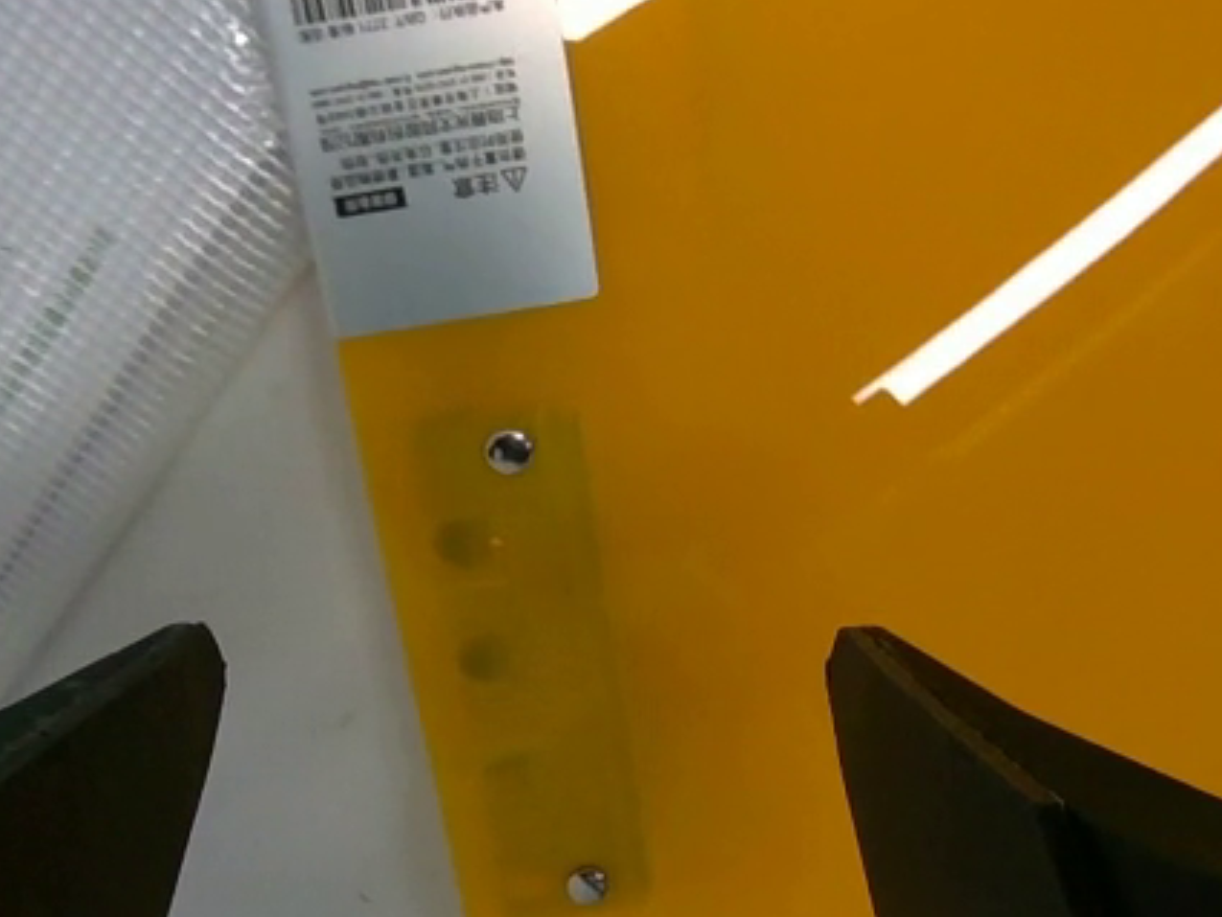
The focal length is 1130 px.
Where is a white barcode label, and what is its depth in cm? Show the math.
Position in the image: (421, 70)
Edge pixels: (276, 90), (565, 43)
Span in the image = sqrt((565 - 276)**2 + (90 - 43)**2) = 293 px
Physical span ~ 4.2 cm
Depth = focal length * physical span / span in the image = 1130 * 4.2 / 293 = 16.2 cm
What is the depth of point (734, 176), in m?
0.17
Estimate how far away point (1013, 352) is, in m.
0.19
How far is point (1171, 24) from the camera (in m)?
0.18
